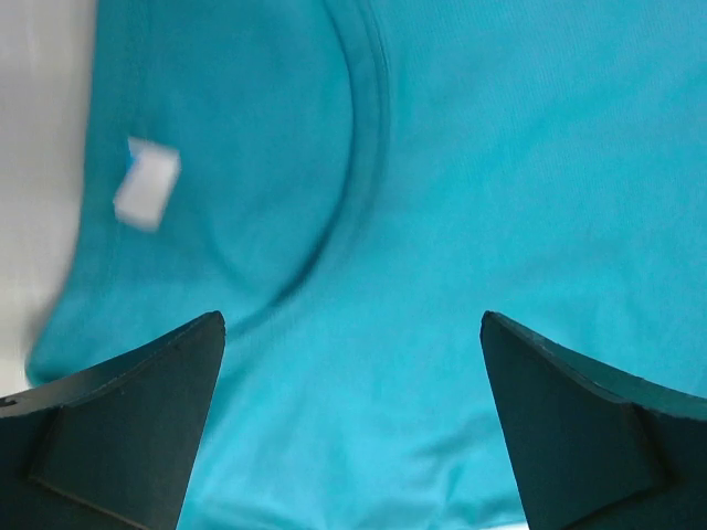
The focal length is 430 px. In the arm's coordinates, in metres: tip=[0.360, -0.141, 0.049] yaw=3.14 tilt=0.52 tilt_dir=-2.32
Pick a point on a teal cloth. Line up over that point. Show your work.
Teal cloth: at (411, 166)
Where the gripper would land: (318, 277)
Error right in the image ≈ 0.040 m
Error up in the image ≈ 0.044 m
Image right, in the arm's axes = (cos(yaw), sin(yaw)) = (cos(3.14), sin(3.14)) = (-1.000, 0.002)
Image up, in the arm's axes = (-sin(yaw), cos(yaw)) = (-0.002, -1.000)
Move = error right · image right + error up · image up = 0.040 · (-1.000, 0.002) + 0.044 · (-0.002, -1.000) = (-0.040, -0.044) m
New position = tip + move = (0.360, -0.141) + (-0.040, -0.044) = (0.320, -0.185) m
Length of the move = √((-0.040)² + (-0.044)²) = 0.059 m
Lined up before the move (within 0.02 m)? 0.059 ≥ 0.02, so no
